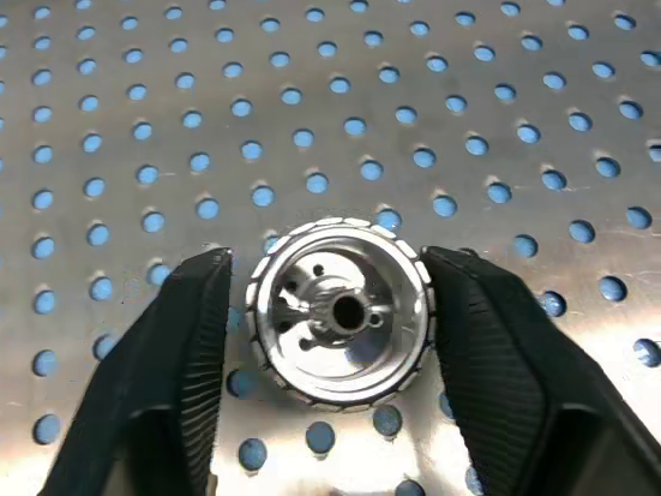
[request] Not the length, the width: how wide is the single metal roller at (341,315)? Give it in metres. Format: JSON
[reply] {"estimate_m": 0.036}
[request] Could you estimate how far the single metal roller at (341,315) is from the camera? Give it in metres. Format: JSON
[reply] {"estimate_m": 0.093}
